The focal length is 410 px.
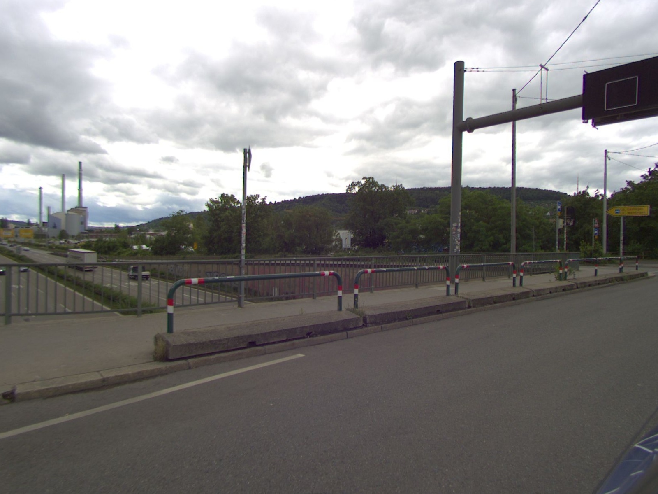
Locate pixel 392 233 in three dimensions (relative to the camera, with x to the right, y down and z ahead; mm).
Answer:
(8064, -1729, 52604)

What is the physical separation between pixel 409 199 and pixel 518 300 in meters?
51.7

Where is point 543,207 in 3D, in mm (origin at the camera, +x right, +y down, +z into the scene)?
(26548, -4743, 51181)

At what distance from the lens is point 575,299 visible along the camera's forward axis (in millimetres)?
11215

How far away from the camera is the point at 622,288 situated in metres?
14.1

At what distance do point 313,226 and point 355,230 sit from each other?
40.3 feet

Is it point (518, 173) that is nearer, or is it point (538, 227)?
point (518, 173)

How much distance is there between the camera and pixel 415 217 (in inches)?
2136

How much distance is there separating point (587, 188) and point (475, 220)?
41.7ft

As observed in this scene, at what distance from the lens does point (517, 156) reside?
2850 centimetres

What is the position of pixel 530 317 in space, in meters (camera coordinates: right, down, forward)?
(4.15, 1.39, 8.52)

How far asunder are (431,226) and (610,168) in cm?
1930

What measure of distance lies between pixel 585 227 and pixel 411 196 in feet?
75.0

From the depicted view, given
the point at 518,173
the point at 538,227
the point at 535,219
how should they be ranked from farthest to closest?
the point at 538,227, the point at 535,219, the point at 518,173

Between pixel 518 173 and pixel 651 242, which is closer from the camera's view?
pixel 518 173

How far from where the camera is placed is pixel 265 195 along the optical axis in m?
76.9

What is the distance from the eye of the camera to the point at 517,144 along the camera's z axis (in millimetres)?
28468

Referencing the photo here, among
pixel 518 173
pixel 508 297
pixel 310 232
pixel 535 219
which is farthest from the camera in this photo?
pixel 310 232

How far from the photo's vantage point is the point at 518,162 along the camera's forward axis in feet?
93.6

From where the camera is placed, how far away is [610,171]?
44057 mm

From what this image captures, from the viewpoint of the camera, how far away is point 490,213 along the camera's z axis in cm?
4887

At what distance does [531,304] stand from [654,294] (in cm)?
518
